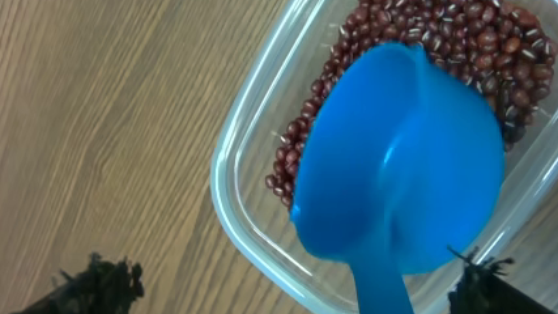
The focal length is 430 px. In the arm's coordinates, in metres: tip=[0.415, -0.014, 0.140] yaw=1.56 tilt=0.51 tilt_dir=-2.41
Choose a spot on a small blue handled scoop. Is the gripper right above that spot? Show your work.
Small blue handled scoop: at (400, 173)
Spot straight below the gripper: (394, 178)
Offset right in the picture ≈ 0.017 m
Offset up in the picture ≈ 0.020 m
Picture right, in the arm's axes = (cos(yaw), sin(yaw)) = (cos(1.56), sin(1.56)) = (0.011, 1.000)
Picture up, in the arm's axes = (-sin(yaw), cos(yaw)) = (-1.000, 0.011)
Move = offset right × picture right + offset up × picture up = 0.017 × (0.011, 1.000) + 0.020 × (-1.000, 0.011) = (-0.020, 0.017) m
New position = tip + move = (0.415, -0.014) + (-0.020, 0.017) = (0.395, 0.003) m
Length of the move = √((-0.020)² + 0.017²) = 0.026 m
Lined up (within 0.02 m)? 0.026 ≥ 0.02, so no
